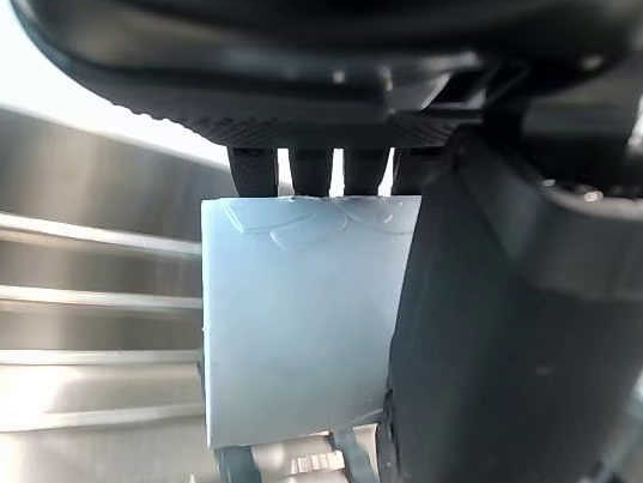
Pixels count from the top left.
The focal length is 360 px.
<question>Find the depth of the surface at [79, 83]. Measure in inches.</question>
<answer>2.0 inches</answer>
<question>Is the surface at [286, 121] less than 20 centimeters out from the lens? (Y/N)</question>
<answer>Y</answer>
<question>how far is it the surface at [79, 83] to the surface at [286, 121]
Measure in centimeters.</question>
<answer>3.2 centimeters</answer>
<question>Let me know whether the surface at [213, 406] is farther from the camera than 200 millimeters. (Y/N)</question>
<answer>N</answer>
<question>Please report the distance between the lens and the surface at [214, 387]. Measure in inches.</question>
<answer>3.8 inches</answer>
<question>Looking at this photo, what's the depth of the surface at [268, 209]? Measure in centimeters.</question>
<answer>9.5 centimeters</answer>
